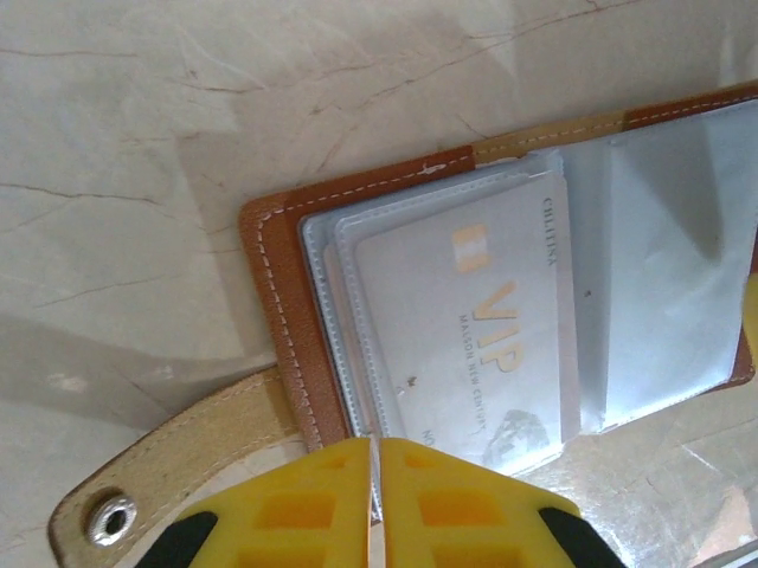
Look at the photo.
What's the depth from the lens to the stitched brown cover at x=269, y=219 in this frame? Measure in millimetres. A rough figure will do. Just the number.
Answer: 100
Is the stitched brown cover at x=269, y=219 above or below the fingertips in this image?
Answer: above
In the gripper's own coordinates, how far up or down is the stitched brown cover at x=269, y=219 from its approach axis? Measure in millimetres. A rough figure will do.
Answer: up: 41
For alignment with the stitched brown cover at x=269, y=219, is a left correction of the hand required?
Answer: yes
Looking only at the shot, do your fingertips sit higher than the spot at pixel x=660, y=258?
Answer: no
